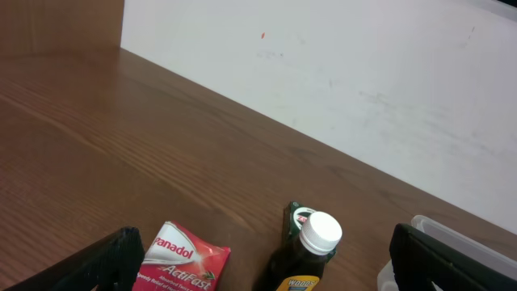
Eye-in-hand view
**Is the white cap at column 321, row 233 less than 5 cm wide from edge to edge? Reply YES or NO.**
YES

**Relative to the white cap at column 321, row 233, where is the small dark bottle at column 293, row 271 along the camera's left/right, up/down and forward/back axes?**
2.0 cm left; 3.6 cm down; 1.4 cm forward

